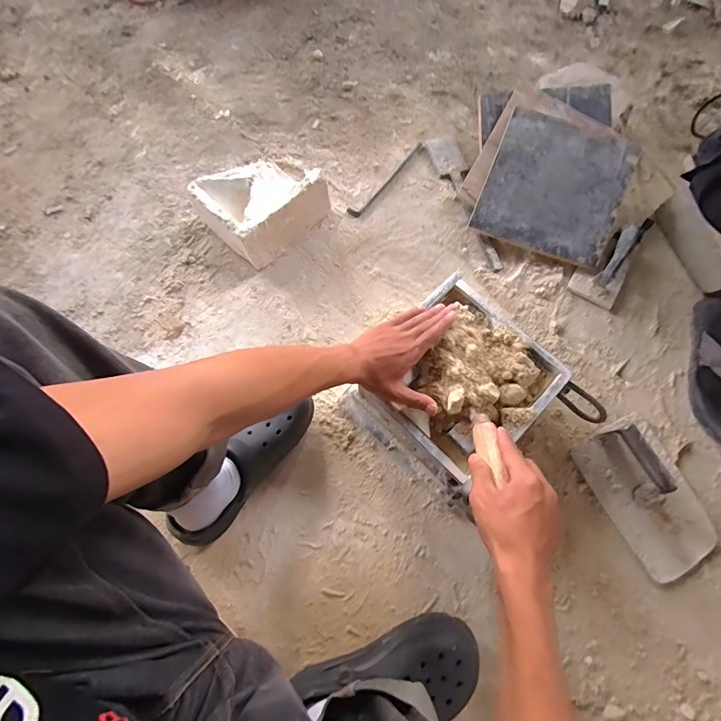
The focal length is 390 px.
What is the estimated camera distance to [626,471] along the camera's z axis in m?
0.631

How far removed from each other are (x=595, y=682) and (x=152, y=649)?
613mm

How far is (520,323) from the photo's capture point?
0.722 metres

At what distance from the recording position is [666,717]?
1.840 ft

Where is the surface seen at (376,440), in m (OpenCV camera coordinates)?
(0.027, 0.135, 0.657)

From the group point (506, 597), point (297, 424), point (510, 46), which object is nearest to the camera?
point (506, 597)

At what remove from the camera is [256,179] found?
0.722 meters

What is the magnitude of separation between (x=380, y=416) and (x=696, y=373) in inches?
21.43

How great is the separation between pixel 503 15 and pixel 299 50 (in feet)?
1.709

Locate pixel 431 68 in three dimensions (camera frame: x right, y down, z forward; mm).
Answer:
(167, -684, 915)

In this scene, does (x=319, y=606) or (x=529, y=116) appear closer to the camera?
(x=319, y=606)

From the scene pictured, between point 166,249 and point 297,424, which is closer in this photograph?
point 297,424

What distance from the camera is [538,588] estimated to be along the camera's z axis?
341mm

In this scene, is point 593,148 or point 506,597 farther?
point 593,148

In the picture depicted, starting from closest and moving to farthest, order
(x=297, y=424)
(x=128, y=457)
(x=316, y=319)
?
(x=128, y=457)
(x=297, y=424)
(x=316, y=319)

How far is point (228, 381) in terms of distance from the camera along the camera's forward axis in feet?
0.935

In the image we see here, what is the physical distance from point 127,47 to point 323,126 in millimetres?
552

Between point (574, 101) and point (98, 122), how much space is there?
101.1cm

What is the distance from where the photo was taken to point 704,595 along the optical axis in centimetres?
58.8

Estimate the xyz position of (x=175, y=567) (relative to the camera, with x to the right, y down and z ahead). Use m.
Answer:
(-0.184, 0.206, 0.390)

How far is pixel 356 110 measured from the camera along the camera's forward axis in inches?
34.99

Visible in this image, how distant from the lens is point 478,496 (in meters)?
0.390

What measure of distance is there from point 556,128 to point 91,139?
38.16 inches
